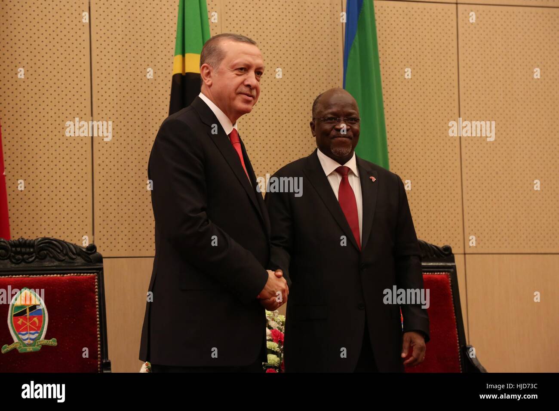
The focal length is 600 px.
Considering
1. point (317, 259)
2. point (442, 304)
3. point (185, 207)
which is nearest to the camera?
point (185, 207)

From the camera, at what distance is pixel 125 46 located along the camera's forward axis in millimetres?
3914

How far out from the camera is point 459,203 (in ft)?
14.1

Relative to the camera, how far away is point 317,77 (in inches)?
163

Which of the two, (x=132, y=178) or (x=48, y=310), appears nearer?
(x=48, y=310)

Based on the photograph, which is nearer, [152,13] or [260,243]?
[260,243]

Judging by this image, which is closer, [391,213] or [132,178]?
[391,213]

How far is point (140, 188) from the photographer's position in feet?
12.8

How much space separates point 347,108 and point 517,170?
2303 mm

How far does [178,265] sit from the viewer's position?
2.03m

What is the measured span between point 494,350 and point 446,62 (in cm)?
210

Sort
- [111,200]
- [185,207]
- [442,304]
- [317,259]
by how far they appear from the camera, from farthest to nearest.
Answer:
[111,200] → [442,304] → [317,259] → [185,207]

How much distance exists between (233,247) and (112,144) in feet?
7.14

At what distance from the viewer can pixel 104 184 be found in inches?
152

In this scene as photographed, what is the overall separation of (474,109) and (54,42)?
9.63ft

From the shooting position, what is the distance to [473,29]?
173 inches

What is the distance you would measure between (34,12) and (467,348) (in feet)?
10.8

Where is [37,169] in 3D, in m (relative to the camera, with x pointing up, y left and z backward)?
(0.23, 1.54, -3.79)

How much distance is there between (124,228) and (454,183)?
234 cm

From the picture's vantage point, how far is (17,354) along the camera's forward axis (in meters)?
2.61

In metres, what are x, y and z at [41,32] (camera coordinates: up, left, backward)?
(1.11, 1.53, -3.82)

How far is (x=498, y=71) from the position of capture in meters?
4.39

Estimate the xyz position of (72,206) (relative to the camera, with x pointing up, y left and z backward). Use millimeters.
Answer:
(-4, 1331, -3824)
